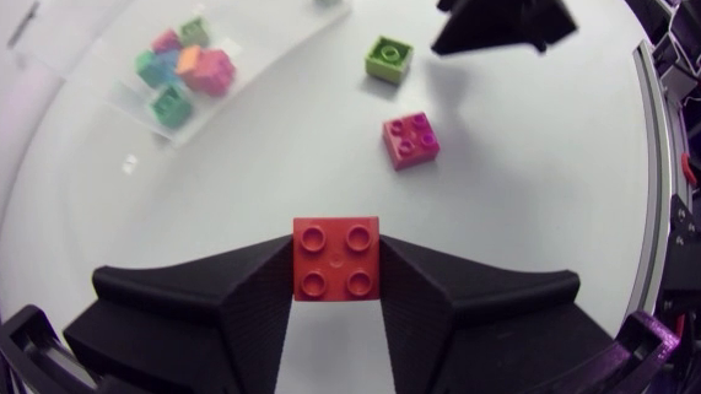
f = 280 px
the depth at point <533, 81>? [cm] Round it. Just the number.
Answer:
21
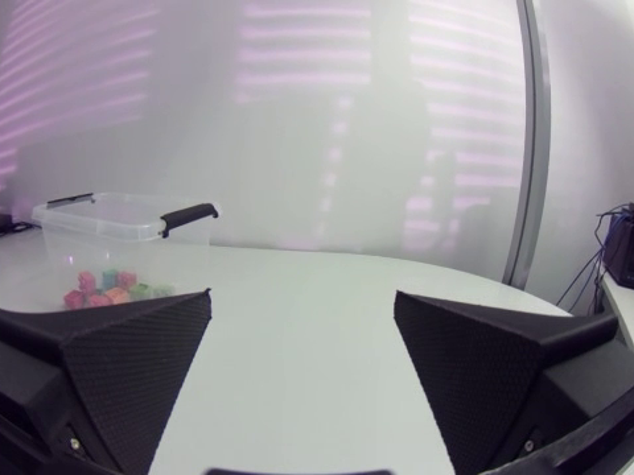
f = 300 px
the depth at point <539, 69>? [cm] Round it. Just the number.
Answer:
48
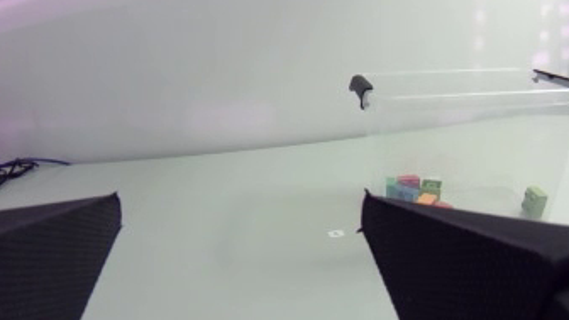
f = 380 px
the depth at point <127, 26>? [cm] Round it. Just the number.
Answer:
69
